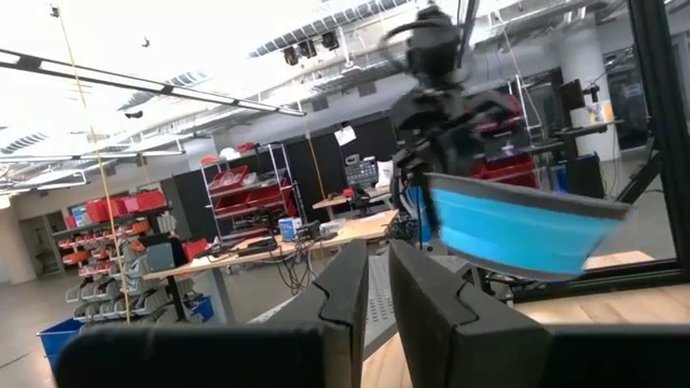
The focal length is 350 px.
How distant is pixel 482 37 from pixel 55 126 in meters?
5.525

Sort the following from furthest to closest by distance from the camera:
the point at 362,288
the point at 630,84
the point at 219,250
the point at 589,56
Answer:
the point at 589,56, the point at 630,84, the point at 219,250, the point at 362,288

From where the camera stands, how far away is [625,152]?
11.669 ft

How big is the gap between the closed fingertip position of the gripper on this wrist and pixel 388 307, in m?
0.366

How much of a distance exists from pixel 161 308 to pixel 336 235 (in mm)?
1650

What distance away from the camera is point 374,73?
486.0 cm

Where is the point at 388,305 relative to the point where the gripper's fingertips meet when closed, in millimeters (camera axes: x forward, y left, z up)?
(348, -43, -123)

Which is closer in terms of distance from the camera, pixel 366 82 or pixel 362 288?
pixel 362 288

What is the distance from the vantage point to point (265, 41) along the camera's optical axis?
3.906m

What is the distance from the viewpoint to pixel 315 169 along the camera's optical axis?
5039 mm

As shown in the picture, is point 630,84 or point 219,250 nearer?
point 219,250

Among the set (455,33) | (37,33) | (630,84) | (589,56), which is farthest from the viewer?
(589,56)

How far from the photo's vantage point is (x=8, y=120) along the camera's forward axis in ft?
13.140

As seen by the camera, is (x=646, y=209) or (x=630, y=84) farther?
(x=630, y=84)

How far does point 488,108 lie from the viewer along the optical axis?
0.413m

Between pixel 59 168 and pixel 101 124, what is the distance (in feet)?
2.821

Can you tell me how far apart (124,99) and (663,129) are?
206.29 inches

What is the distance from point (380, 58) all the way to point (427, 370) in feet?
15.951

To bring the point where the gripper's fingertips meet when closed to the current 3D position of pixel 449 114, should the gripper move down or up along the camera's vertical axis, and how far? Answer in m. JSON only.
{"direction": "up", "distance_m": 0.126}

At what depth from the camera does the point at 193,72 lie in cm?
404.8

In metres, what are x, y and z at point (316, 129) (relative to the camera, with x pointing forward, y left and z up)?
(5.046, 0.455, 0.972)

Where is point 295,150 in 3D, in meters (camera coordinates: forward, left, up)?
(5.084, 0.756, 0.681)

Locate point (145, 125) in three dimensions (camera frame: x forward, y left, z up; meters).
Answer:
(4.882, 2.861, 1.009)

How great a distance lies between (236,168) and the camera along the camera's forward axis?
5170mm

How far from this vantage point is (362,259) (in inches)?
3.48

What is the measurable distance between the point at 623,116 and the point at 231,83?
450.7cm

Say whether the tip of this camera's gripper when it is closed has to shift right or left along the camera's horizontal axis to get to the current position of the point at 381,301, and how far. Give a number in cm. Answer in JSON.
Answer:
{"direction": "right", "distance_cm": 3.5}
